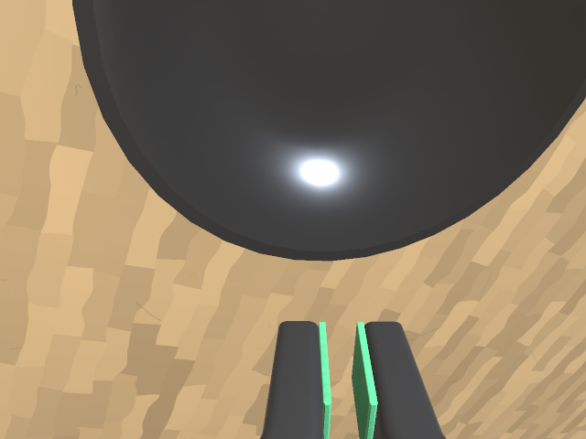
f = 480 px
Nearer to camera: point <204, 219>, or point <166, 221>?
(A) point <166, 221> (B) point <204, 219>
(B)
Does point <32, 369> lie farther from the camera than the bowl at pixel <332, 110>?
(A) No (B) Yes
(B)
What depth would a depth sensor at the camera report for point <397, 126>?
(A) 0.082m (B) 0.207m (C) 0.130m (D) 0.328m
(C)
Compute the depth of point <188, 53> in camera coordinates.
(A) 0.105m (B) 0.049m
(A)
If you measured straight from the bowl at pixel <332, 110> to point <32, 369> with a ruler, what would you get?
(A) 0.129m (B) 0.087m
(A)
What distance separates point <166, 221> from point <397, 126>?
(A) 0.140m (B) 0.018m (C) 0.036m (D) 0.071m
(D)
How much larger is the depth of point <202, 423> than that of point <494, 117>?
(A) 0.048m (B) 0.030m (C) 0.077m (D) 0.019m
(C)
